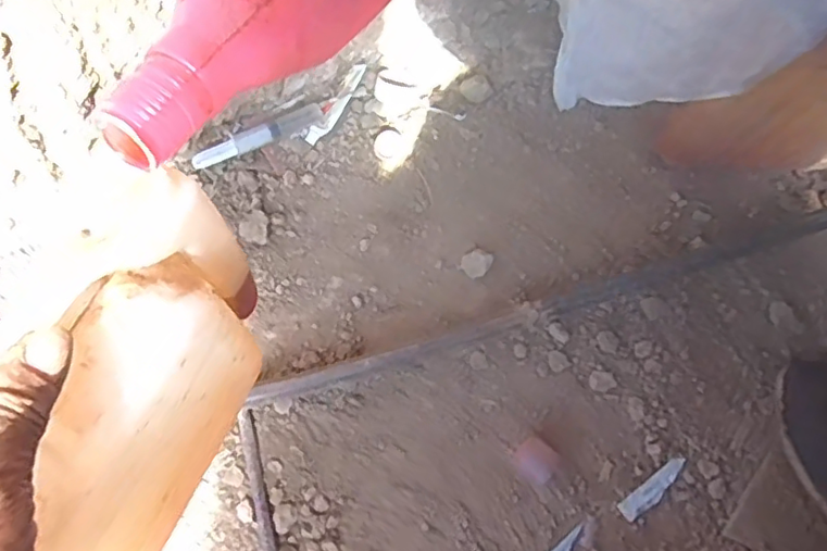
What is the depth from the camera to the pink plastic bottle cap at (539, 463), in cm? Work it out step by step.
Edge pixels: (519, 444), (553, 475)
Real size parallel to the image plane ≈ 4.0 cm
Size in the image = √((553 - 519)² + (475 - 444)²) = 46 px
Focal length ≈ 650 px
Distance = focal length · real size / size in the image = 650 · 4.0 / 46 = 56.5 cm
